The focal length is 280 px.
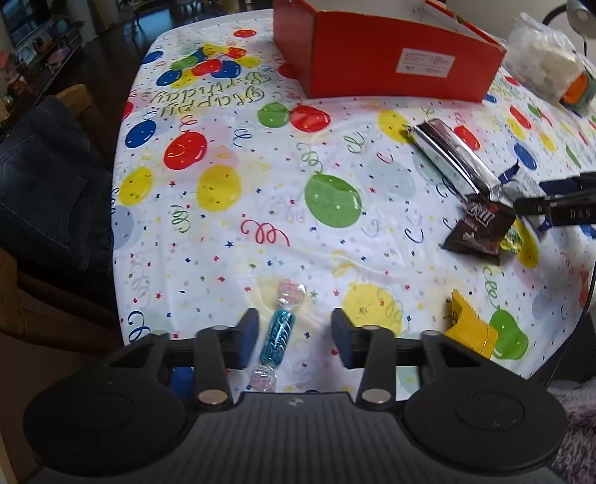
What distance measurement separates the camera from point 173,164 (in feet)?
0.768

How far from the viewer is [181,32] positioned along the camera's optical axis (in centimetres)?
38.3

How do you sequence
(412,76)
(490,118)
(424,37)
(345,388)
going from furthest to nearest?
(490,118), (412,76), (424,37), (345,388)

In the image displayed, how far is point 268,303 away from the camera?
181mm

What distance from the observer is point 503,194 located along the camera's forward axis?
0.231 meters

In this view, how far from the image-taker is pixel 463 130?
27.5 cm

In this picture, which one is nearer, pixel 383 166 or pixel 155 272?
pixel 155 272

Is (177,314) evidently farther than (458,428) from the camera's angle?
Yes

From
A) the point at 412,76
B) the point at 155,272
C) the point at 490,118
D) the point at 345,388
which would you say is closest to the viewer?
the point at 345,388

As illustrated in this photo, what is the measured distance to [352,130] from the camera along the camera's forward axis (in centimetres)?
25.7

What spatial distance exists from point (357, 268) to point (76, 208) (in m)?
0.428

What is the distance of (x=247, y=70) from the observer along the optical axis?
1.010 feet

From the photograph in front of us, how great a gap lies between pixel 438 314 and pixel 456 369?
0.129 metres

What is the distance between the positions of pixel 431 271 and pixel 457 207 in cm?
7.5

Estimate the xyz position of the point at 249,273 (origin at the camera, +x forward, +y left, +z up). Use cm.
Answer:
(19.0, 3.1, -1.7)

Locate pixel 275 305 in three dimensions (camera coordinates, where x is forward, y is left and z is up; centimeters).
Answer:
(18.0, 1.3, -3.7)

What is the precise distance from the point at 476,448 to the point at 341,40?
30.0cm

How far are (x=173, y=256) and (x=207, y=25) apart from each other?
0.529 m

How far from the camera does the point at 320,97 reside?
0.280 metres

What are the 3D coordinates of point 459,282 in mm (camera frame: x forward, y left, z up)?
(189, -128, -27)

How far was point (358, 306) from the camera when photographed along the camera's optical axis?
18.1 cm

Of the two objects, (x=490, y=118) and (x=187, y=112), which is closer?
(x=187, y=112)

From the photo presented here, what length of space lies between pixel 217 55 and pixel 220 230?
1.017ft
